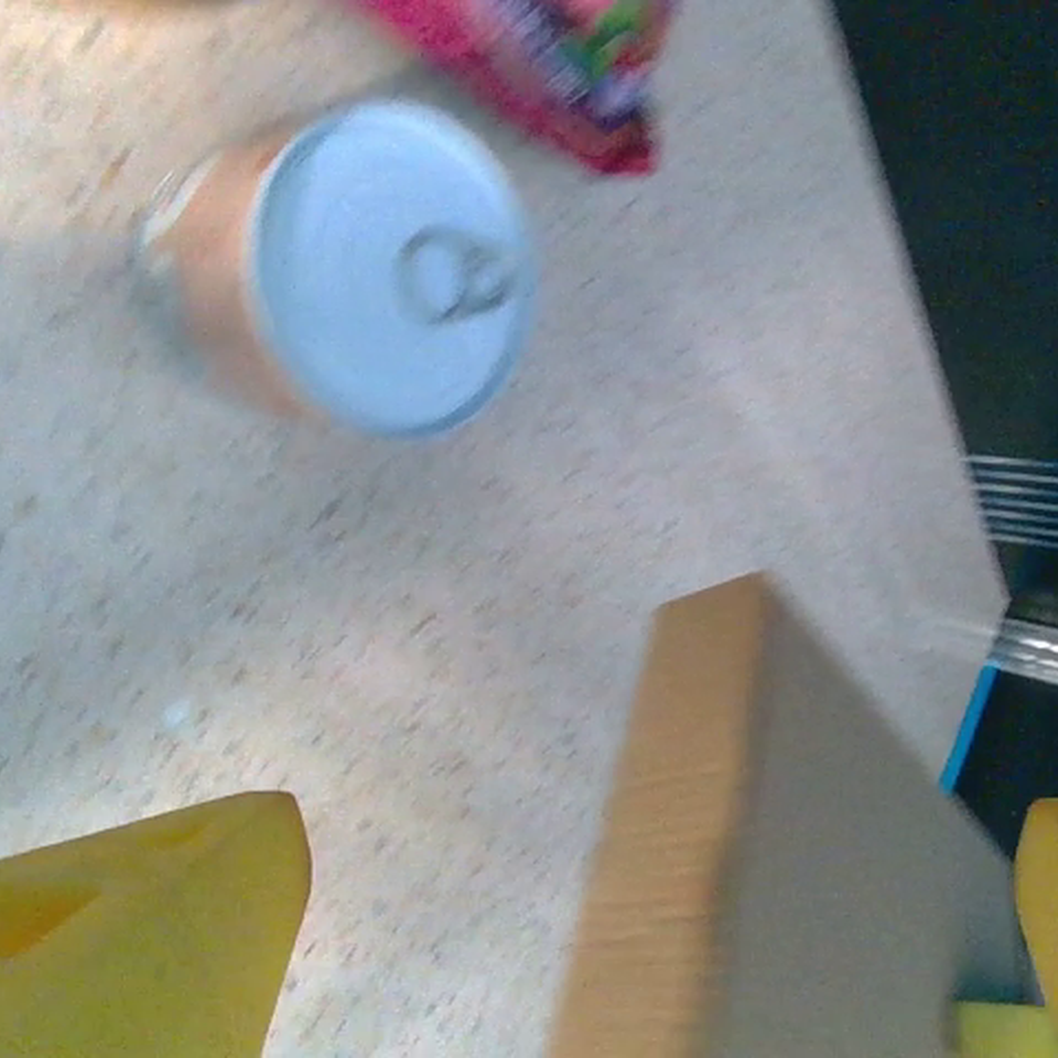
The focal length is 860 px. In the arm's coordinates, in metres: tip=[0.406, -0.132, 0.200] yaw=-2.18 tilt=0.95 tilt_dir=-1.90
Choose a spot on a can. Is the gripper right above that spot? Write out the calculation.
Can: pixel (342, 263)
Going straight down, the gripper lands at: (41, 558)
Offset right in the picture ~ 0.047 m
Offset up in the picture ~ 0.067 m
Picture right, in the arm's axes = (cos(yaw), sin(yaw)) = (cos(-2.18), sin(-2.18)) = (-0.572, -0.820)
Picture up, in the arm's axes = (-sin(yaw), cos(yaw)) = (0.820, -0.572)
Move = offset right * picture right + offset up * picture up = 0.047 * (-0.572, -0.820) + 0.067 * (0.820, -0.572) = (0.028, -0.077) m
New position = tip + move = (0.406, -0.132) + (0.028, -0.077) = (0.434, -0.209) m
Length of the move = sqrt(0.028**2 + (-0.077)**2) = 0.082 m
Lined up (within 0.02 m)? 0.082 >= 0.02, so no
